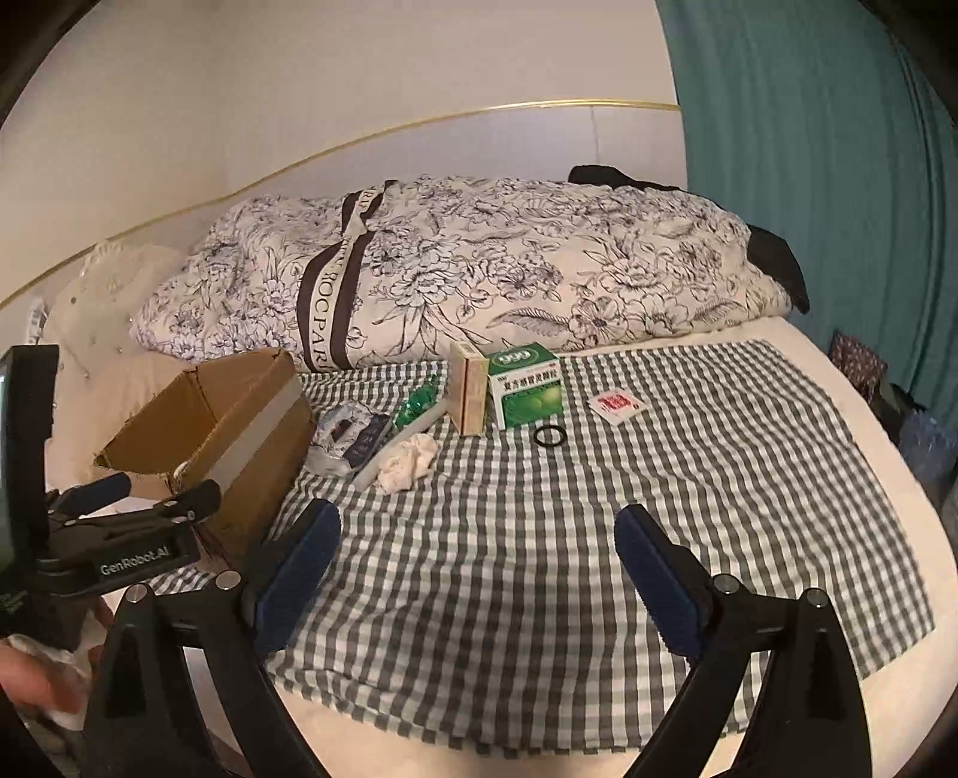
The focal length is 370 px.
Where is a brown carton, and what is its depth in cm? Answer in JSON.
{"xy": [466, 388], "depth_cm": 43.8}
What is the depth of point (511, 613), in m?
0.262
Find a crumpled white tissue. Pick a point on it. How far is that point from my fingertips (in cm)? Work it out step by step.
Where the fingertips would meet: at (482, 504), depth: about 12.9 cm
Crumpled white tissue: at (408, 461), depth: about 39.5 cm
Forward = object depth - fingertip depth = 39.5 - 12.9 = 26.6 cm
Right of the fingertips: about -7.9 cm
Down from the fingertips: about 2.7 cm
Distance = sqrt(forward^2 + right^2 + down^2) = sqrt(26.6^2 + (-7.9)^2 + 2.7^2) = 27.9 cm
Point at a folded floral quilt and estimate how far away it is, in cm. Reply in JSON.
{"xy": [466, 270], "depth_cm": 62.9}
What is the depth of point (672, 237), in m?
0.619
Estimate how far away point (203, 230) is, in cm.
124.1
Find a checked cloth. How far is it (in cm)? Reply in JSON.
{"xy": [539, 538], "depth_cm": 31.7}
